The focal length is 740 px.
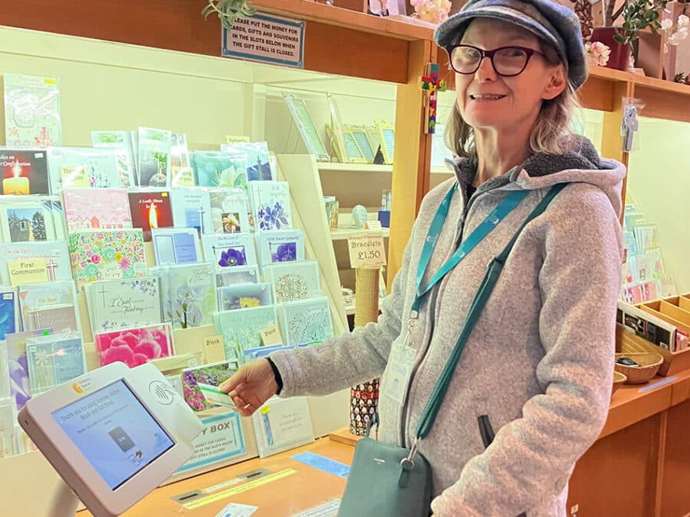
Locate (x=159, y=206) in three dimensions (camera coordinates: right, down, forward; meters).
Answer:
(-0.55, -0.15, 2.19)

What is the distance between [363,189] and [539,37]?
1.61 metres

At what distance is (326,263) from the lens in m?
2.51

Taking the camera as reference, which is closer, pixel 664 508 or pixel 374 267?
pixel 374 267

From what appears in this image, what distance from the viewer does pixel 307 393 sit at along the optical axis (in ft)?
5.34

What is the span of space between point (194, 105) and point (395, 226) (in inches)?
37.4

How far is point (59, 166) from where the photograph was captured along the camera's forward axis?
2.04 metres

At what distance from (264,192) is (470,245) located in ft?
3.87

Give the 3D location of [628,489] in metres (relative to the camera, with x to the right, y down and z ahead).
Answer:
(1.05, 0.85, 2.78)

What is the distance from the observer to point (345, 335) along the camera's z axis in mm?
1697

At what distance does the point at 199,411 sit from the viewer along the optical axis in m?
2.03

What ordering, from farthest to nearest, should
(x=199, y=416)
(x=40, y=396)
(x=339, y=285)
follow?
(x=339, y=285)
(x=199, y=416)
(x=40, y=396)

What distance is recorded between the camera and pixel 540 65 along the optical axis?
4.60ft

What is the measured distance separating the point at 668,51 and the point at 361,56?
214cm

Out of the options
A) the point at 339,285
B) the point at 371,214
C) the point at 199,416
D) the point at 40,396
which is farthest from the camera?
the point at 371,214

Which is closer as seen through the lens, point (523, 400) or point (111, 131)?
point (523, 400)

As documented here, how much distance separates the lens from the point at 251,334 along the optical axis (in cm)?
225

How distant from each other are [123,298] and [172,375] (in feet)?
0.82

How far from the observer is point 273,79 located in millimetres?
2681

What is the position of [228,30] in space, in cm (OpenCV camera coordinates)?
(-26, -51, 165)

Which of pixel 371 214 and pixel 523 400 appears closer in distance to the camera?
pixel 523 400

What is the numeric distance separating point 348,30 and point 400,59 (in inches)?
9.4

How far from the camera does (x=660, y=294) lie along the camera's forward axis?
4003 mm
